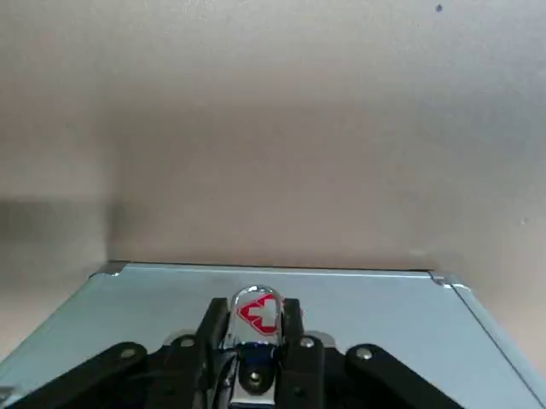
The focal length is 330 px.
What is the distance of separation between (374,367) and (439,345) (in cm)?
8.2

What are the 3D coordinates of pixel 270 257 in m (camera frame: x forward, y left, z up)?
(0.231, 0.003, -0.034)

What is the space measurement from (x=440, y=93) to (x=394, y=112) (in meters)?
0.027

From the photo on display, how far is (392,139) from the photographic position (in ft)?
0.643

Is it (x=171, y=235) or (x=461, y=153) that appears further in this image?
(x=171, y=235)

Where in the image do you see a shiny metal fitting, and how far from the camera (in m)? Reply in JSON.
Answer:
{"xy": [258, 314], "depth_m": 0.169}

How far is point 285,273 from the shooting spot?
0.218 meters

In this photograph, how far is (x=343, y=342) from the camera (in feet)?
0.521

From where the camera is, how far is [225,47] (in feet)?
0.600

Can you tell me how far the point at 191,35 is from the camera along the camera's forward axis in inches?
7.16

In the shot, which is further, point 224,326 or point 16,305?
point 16,305

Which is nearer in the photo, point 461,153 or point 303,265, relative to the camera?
point 461,153

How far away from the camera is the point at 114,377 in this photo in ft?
0.309

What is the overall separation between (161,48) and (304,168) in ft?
0.351

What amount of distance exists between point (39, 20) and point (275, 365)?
0.721ft

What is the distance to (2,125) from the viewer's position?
0.207 m

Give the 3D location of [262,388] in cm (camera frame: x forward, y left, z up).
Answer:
(12.4, 0.5, -6.8)

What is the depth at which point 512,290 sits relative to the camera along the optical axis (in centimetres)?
22.8
